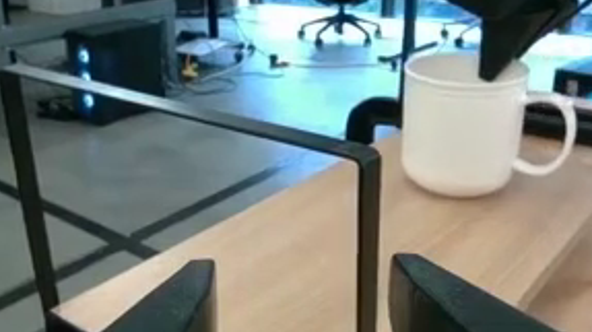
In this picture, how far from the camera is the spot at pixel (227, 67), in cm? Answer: The depth is 422.6 centimetres.
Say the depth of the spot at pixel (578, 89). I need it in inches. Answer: Close to 94.7 inches.
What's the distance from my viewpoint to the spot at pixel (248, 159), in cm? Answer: Around 303.9 centimetres.
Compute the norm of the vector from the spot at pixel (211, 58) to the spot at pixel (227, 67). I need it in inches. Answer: Close to 5.3 inches.
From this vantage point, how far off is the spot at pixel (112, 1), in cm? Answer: Estimated at 353.9 centimetres.
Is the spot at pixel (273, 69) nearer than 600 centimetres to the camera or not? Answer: Yes
